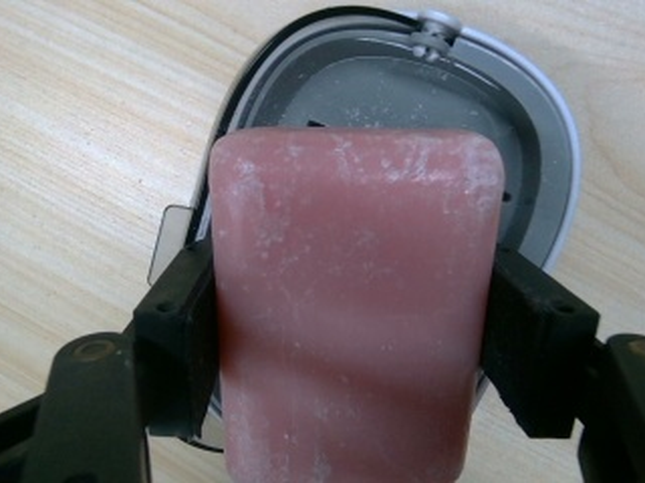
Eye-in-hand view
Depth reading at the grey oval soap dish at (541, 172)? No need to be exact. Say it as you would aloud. Eleven centimetres
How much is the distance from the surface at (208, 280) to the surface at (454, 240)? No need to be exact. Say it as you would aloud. Five centimetres
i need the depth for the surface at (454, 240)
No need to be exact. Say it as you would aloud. Eight centimetres
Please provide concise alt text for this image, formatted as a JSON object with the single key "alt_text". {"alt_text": "A pink rounded bar held between two black gripper fingers above a grey container on a light wood-grain surface."}
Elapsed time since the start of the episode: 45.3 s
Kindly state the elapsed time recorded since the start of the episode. The elapsed time since the start of the episode is 45.3 seconds.
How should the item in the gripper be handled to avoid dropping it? Grip firmly and evenly from both sides.
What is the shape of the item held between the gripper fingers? Rectangular with rounded corners
